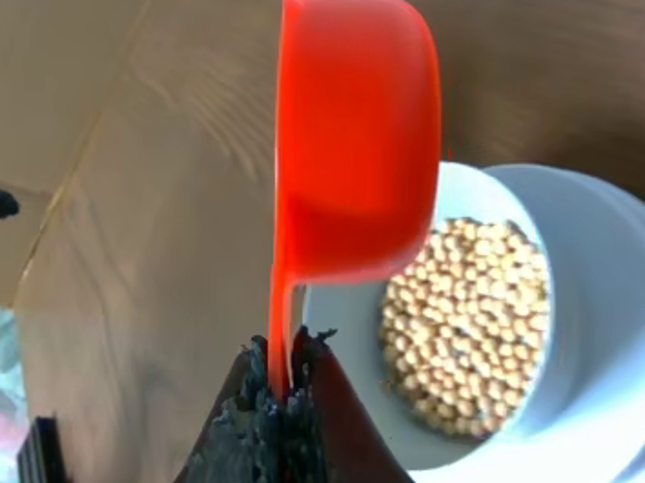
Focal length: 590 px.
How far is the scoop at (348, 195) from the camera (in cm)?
10.5
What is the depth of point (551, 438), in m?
0.21
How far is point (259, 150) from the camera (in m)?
0.52
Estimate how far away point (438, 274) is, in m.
0.26
